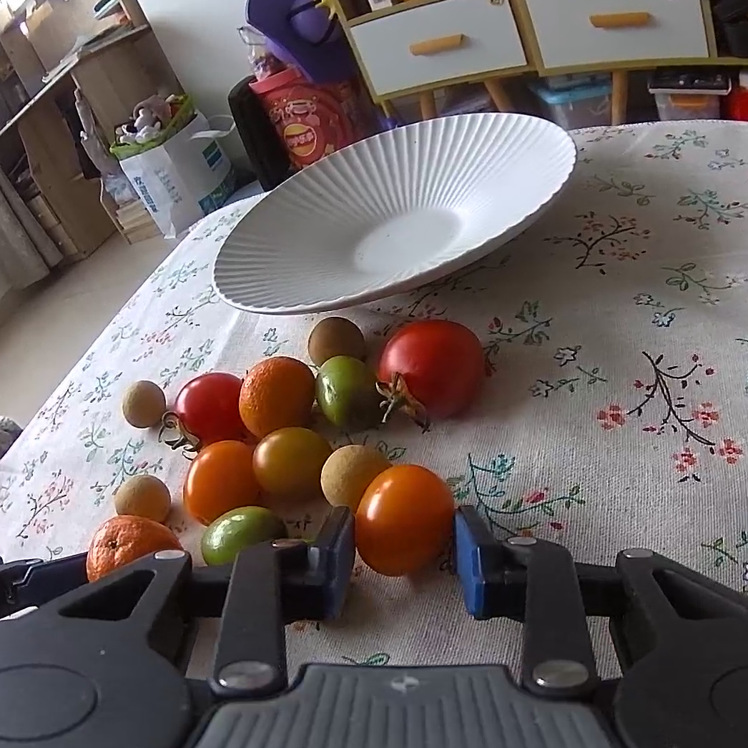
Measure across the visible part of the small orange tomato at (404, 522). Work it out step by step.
Physical size ≈ 3.3 cm
Opposite edges: (404, 465), (404, 574)
Size in the image = 574 − 465 = 109 px
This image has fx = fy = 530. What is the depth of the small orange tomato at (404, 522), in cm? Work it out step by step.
Depth = focal length × physical size / size in the image = 530 × 3.3 / 109 = 16.0 cm
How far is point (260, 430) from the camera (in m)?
0.210
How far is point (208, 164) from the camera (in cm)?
143.8
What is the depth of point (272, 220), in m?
0.319
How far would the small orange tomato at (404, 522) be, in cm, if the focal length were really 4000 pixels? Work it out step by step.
Depth = focal length × physical size / size in the image = 4000 × 3.3 / 109 = 121.1 cm
